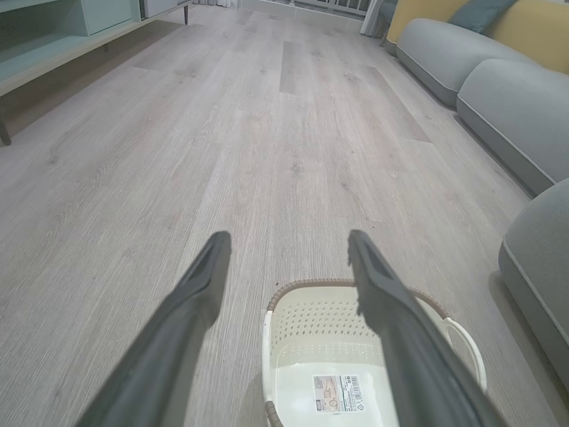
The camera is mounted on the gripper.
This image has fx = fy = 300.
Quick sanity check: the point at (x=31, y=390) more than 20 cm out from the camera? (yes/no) Yes
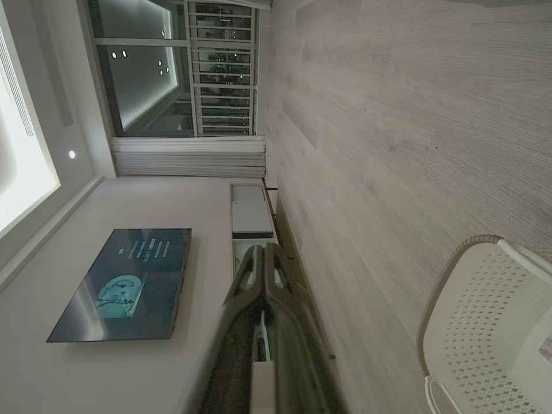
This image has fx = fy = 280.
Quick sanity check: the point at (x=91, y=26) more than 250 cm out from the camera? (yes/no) Yes
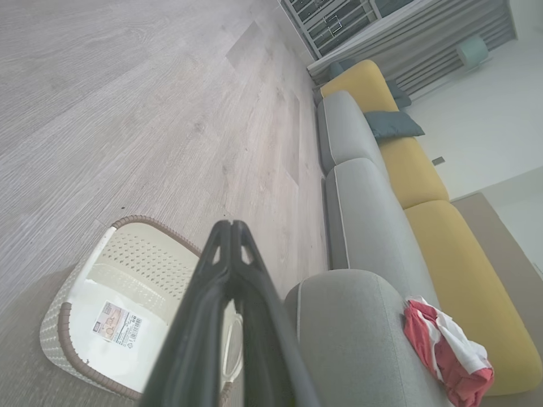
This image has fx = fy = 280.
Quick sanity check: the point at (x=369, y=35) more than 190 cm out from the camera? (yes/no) Yes
